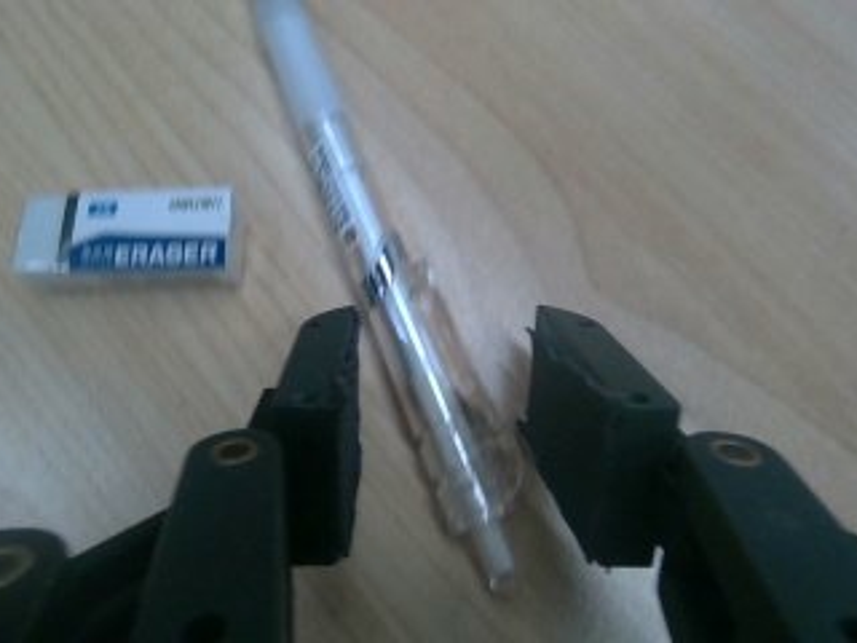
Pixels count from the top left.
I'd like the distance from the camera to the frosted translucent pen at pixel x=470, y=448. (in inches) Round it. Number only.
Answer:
4
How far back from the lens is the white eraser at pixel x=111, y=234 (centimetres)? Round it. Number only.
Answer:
11
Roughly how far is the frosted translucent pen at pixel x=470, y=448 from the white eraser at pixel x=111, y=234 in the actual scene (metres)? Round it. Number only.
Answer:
0.08
